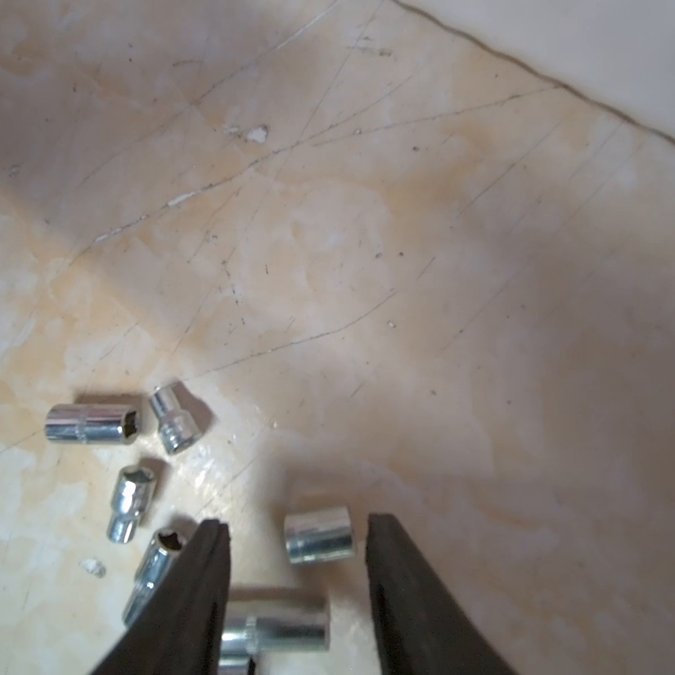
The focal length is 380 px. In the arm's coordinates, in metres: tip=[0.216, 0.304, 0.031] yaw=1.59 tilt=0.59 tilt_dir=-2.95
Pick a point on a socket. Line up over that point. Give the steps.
Socket: at (319, 535)
Spot straight below the gripper: (298, 527)
Error right in the image ≈ 0.007 m
Error up in the image ≈ -0.001 m
Image right, in the arm's axes = (cos(yaw), sin(yaw)) = (cos(1.59), sin(1.59)) = (-0.019, 1.000)
Image up, in the arm's axes = (-sin(yaw), cos(yaw)) = (-1.000, -0.019)
Move = error right × image right + error up × image up = 0.007 × (-0.019, 1.000) + (-0.001) × (-1.000, -0.019) = (0.001, 0.007) m
Target = tip + move = (0.216, 0.304) + (0.001, 0.007) = (0.217, 0.311) m
Length of the move = √(0.001² + 0.007²) = 0.007 m
Lined up before the move (within 0.02 m)? 0.007 < 0.02, so yes
